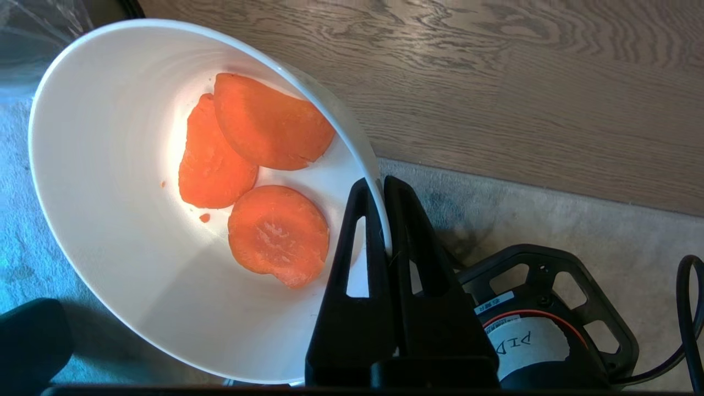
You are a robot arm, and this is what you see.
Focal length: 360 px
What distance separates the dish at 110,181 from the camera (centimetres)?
13.2cm or so.
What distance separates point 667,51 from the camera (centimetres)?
65.1cm or so.
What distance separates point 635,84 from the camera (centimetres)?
67.6cm or so.
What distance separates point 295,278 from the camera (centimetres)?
14.5cm or so.
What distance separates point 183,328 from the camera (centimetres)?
14.0cm or so.
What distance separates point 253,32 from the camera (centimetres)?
71.8cm or so.
